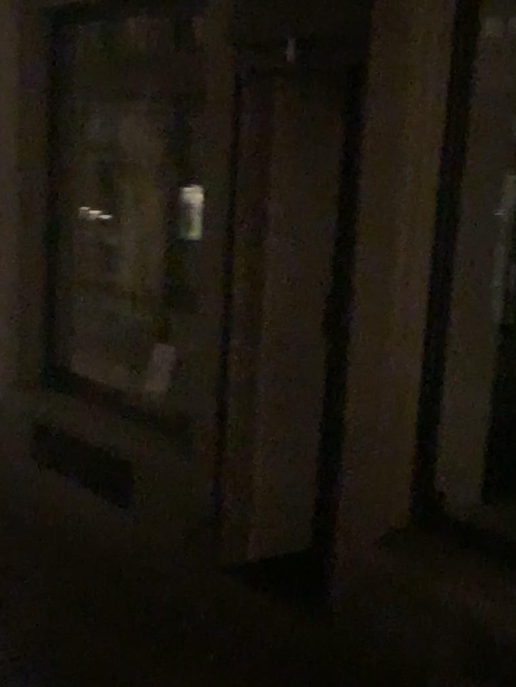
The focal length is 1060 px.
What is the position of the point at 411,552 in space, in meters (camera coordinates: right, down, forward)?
(0.52, 0.72, 3.61)

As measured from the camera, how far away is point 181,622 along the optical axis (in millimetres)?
4086

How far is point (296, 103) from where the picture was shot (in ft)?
14.7

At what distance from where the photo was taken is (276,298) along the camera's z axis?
4.61 m

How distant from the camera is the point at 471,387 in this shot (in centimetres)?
390

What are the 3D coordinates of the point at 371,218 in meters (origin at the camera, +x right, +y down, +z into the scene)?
(0.39, -0.43, 3.67)

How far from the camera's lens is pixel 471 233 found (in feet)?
12.3

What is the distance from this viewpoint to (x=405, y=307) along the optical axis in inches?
143

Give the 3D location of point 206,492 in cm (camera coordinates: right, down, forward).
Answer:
(-22, 65, 462)

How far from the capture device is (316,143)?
4.57 m

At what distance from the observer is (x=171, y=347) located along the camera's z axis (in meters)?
4.79

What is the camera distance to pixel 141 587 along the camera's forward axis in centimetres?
448
